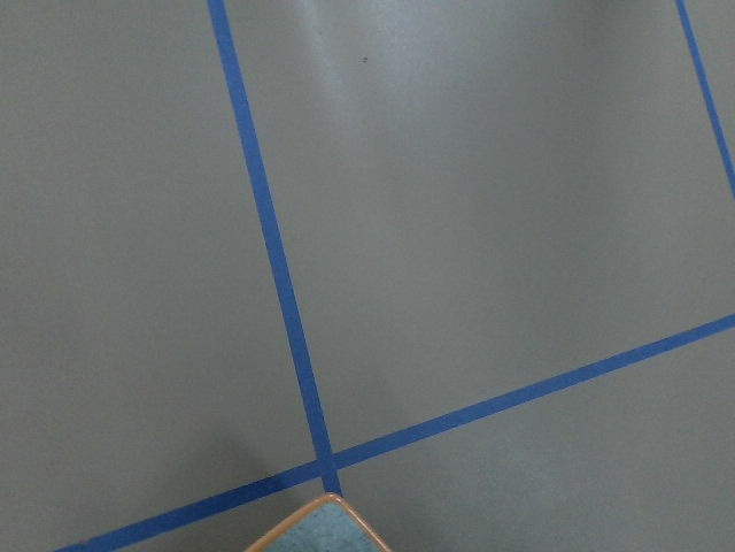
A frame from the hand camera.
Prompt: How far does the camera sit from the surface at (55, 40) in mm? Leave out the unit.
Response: 303

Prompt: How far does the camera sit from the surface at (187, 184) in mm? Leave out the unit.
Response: 317

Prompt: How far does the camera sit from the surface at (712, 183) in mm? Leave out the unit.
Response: 449

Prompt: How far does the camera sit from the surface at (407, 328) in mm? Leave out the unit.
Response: 349

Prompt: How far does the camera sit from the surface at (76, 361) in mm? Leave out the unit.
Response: 289

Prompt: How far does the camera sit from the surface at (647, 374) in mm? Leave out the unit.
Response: 405

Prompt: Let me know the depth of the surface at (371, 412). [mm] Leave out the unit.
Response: 336

